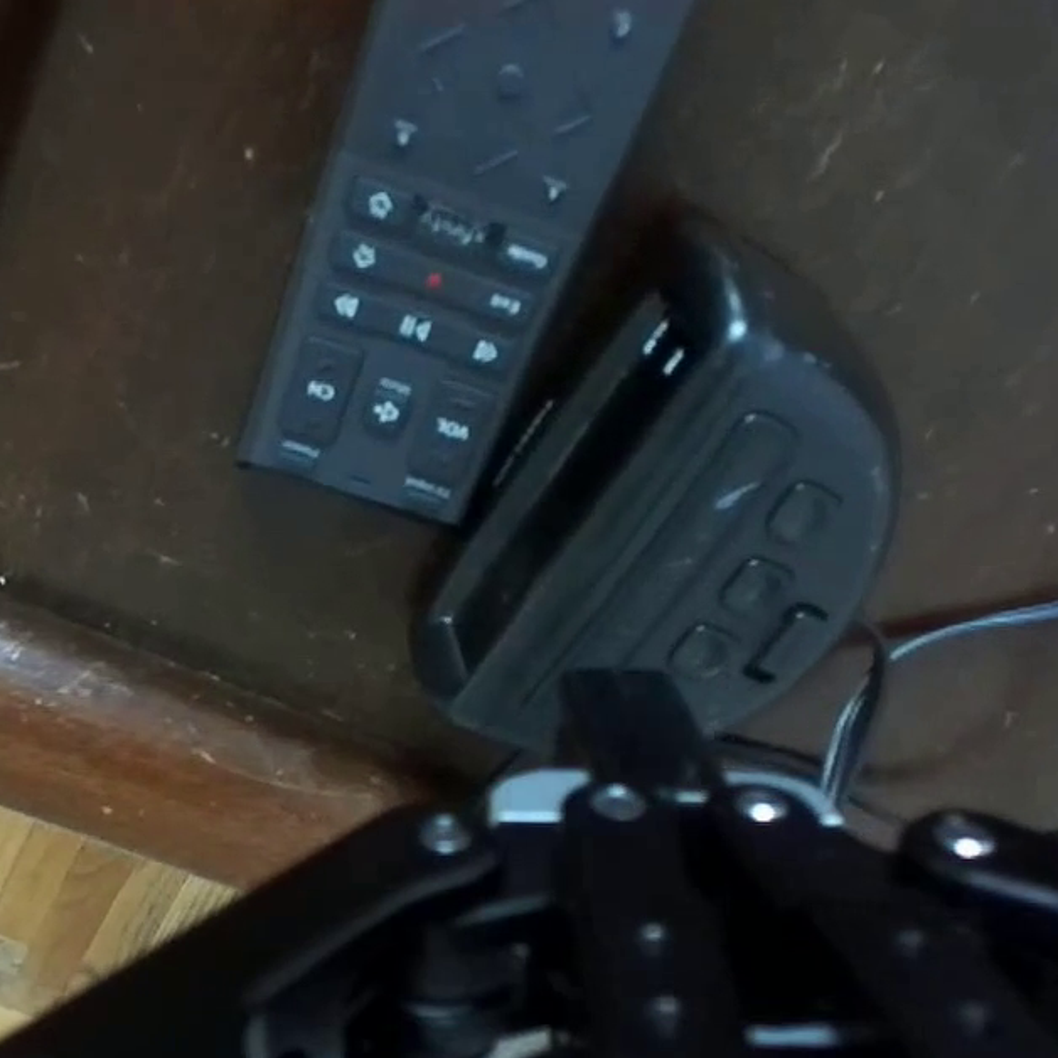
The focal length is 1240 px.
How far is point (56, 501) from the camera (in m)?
0.252
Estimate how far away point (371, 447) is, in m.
0.227
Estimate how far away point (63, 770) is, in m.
0.256
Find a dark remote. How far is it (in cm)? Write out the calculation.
Location: (501, 98)
Edges: (323, 187), (574, 265)
Size in pixels = sqrt((574 - 323)**2 + (265 - 187)**2) = 263 px
Real size ~ 4.3 cm
Depth = focal length * real size / size in pixels = 1240 * 4.3 / 263 = 20.3 cm
